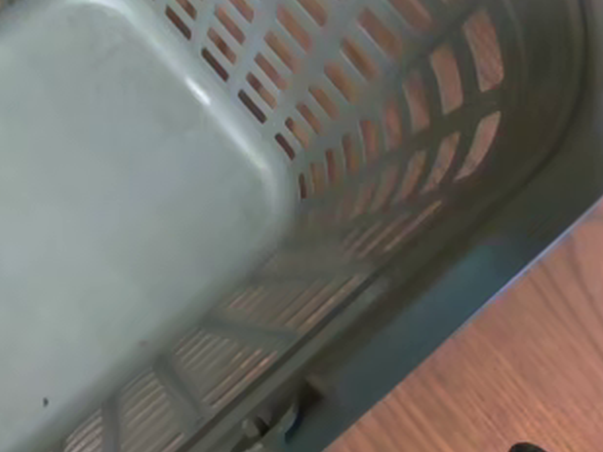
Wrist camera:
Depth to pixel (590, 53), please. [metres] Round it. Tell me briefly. Around 0.20m.
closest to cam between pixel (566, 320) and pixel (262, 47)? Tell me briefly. Pixel (262, 47) is closer to the camera.
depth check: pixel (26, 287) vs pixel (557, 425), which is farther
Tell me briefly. Pixel (557, 425) is the more distant one.
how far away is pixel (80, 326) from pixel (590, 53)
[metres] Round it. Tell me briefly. Around 0.31m, point to point.
